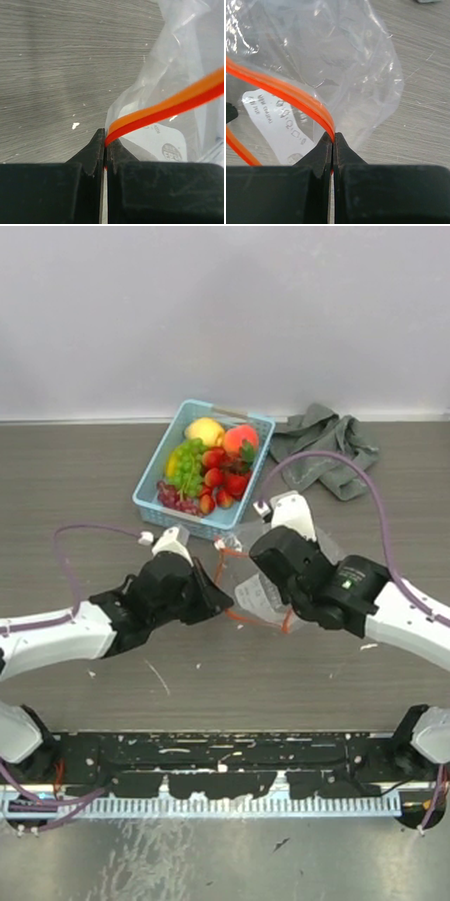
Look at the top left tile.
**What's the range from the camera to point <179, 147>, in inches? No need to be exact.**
About 17 in.

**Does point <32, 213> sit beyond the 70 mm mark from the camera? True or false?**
False.

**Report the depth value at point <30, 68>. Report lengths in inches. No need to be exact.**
About 7 in.

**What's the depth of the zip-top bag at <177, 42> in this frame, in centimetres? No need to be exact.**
About 36 cm.

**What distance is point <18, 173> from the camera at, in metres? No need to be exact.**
About 0.03 m.

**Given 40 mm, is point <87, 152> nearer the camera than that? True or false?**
False.

